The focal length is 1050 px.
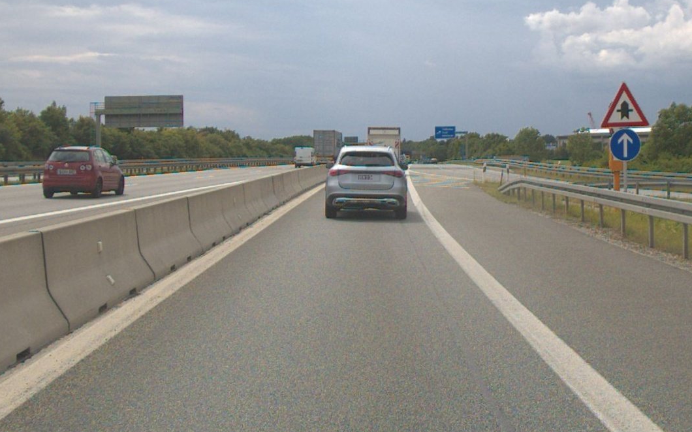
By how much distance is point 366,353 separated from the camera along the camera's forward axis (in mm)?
8116

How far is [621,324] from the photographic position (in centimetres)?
942

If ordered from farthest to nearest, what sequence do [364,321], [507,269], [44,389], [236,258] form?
[236,258]
[507,269]
[364,321]
[44,389]

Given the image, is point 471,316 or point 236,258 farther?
point 236,258

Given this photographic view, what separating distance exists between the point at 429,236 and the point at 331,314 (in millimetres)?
9304

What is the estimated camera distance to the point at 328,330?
9.01 meters

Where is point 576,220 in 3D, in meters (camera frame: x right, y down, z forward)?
(5.26, 0.10, 23.98)

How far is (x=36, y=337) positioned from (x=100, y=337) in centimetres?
70

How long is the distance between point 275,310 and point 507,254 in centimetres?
647

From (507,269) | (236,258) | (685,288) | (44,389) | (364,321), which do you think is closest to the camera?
(44,389)

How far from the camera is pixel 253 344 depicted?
8.48 meters

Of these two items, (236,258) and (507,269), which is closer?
(507,269)

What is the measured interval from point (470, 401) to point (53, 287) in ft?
13.6

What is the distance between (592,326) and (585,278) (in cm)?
358

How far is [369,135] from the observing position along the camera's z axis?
231ft

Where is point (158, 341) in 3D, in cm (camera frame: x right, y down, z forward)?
(-151, 96, 864)

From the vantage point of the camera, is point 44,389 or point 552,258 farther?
point 552,258

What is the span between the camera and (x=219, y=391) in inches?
267

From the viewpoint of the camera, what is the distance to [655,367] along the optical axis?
759cm

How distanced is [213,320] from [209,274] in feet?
11.7

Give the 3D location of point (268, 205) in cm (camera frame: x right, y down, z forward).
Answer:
(-193, -25, 2644)

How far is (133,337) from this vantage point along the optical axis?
8.71 m

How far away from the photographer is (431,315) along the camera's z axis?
32.8ft
